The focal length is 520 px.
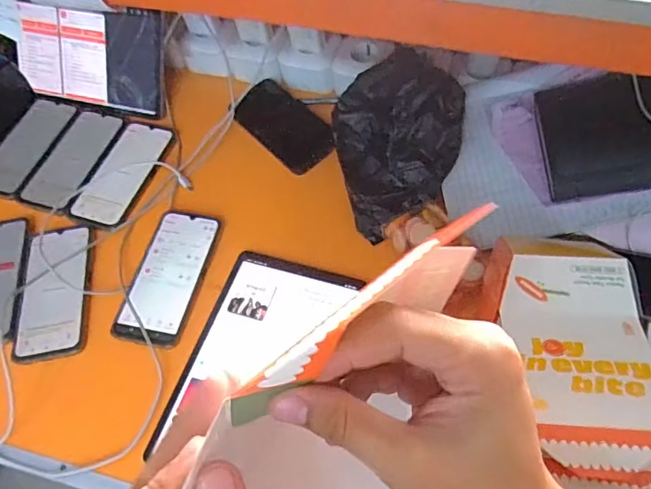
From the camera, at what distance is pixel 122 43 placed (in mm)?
745

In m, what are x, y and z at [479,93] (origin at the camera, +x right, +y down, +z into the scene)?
(0.192, -0.188, 0.631)

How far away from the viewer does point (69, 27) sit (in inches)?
29.45

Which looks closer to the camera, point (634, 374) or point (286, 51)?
point (634, 374)

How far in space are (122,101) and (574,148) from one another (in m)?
0.629

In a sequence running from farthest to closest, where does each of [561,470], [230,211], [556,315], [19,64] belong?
[19,64]
[230,211]
[556,315]
[561,470]

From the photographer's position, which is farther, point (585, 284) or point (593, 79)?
point (593, 79)

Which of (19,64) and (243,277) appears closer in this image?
(243,277)

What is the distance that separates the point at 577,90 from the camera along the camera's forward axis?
0.578m

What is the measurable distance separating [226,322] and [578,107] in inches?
18.69

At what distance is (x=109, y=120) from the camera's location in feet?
2.481

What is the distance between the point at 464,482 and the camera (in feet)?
0.605

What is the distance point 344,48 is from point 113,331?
468 millimetres

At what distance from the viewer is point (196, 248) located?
2.114ft

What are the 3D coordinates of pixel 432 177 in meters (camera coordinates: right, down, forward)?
(0.129, -0.081, 0.613)

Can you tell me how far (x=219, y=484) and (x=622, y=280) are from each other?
0.345m

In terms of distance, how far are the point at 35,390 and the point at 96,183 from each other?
0.271 m

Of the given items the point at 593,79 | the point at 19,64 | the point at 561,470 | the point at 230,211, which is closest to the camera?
the point at 561,470

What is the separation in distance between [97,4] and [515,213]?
48.1cm

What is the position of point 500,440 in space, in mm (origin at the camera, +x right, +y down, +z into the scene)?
(65, 73, 187)

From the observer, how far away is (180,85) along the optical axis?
0.758 metres

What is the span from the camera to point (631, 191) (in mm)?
557

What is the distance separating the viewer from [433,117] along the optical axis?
0.600 m
